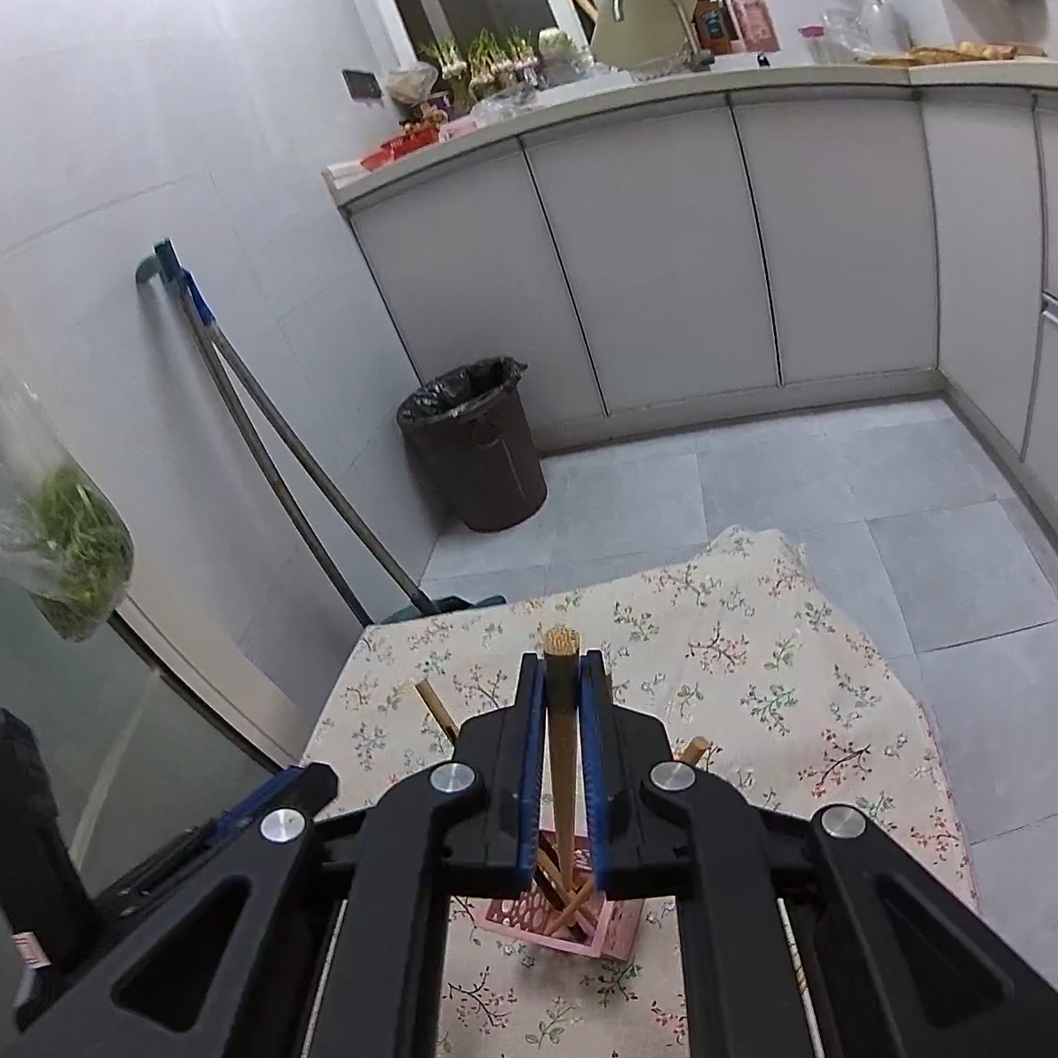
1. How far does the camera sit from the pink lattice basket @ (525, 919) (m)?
About 0.293 metres from the camera.
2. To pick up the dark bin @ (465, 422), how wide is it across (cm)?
I'd put it at 23.7 centimetres.
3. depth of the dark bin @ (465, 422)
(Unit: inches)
38.9 inches, roughly.
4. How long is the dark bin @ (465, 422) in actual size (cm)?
close to 36.4 centimetres
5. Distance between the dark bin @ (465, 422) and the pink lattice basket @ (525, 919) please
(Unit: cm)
Looks like 85.0 centimetres.
